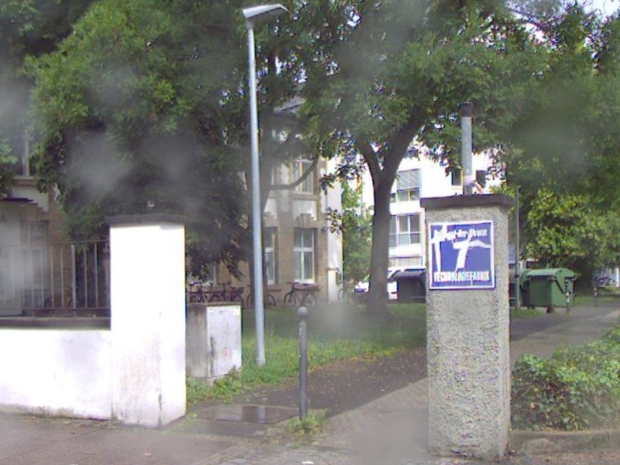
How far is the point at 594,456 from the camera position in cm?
647

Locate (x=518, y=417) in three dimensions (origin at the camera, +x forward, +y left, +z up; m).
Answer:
(7.13, -1.66, -1.45)

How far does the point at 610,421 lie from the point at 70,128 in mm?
13399

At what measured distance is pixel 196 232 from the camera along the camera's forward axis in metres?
17.0

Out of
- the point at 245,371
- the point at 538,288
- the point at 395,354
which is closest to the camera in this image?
the point at 245,371

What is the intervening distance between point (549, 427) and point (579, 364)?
89cm

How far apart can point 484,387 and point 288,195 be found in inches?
1163

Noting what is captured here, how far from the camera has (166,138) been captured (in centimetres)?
1661

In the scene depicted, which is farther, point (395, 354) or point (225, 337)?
point (395, 354)

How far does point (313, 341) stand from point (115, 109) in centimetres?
537

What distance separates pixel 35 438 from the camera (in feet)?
27.1

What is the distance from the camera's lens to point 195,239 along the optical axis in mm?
18748

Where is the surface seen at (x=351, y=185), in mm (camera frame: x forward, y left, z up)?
(55063, -2433, 2839)

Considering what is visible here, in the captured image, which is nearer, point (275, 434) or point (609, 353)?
point (275, 434)

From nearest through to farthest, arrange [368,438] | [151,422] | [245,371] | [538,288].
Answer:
[368,438] < [151,422] < [245,371] < [538,288]

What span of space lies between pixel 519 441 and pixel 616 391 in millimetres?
1211

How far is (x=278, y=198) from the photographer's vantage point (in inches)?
1401

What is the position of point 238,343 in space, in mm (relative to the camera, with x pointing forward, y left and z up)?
(12074, 1033, -1513)

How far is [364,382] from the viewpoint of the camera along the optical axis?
979cm

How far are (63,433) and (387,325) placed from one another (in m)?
9.22

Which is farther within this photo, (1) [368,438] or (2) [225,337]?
(2) [225,337]

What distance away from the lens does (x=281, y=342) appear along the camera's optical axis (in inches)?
497

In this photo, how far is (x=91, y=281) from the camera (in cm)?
2178
